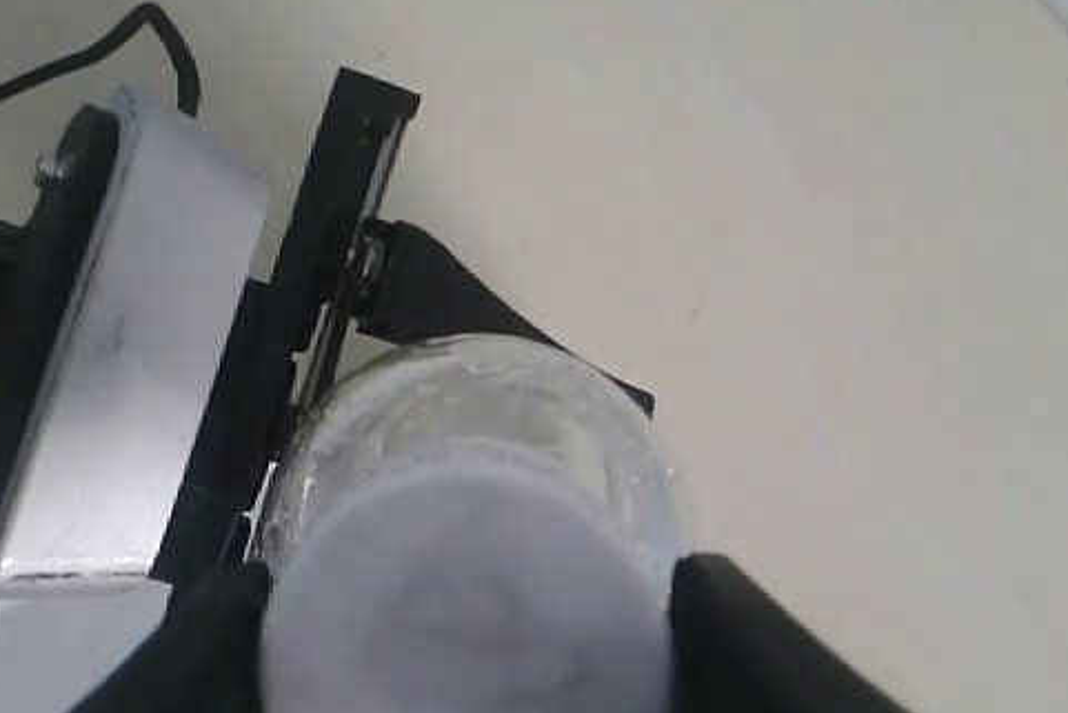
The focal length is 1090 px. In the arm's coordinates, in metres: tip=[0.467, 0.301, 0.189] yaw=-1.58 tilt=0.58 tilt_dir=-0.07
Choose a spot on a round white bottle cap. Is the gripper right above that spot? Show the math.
Round white bottle cap: pixel (462, 700)
Where the gripper would land: (473, 640)
Gap right in the image ≈ -0.002 m
Gap up in the image ≈ -0.005 m
Image right, in the arm's axes = (cos(yaw), sin(yaw)) = (cos(-1.58), sin(-1.58)) = (-0.009, -1.000)
Image up, in the arm's axes = (-sin(yaw), cos(yaw)) = (1.000, -0.009)
Move = gap right * image right + gap up * image up = -0.002 * (-0.009, -1.000) + (-0.005) * (1.000, -0.009) = (-0.005, 0.002) m
New position = tip + move = (0.467, 0.301) + (-0.005, 0.002) = (0.462, 0.303) m
Distance to move = sqrt((-0.005)^2 + 0.002^2) = 0.005 m
Lined up (within 0.02 m)? 0.005 < 0.02, so yes
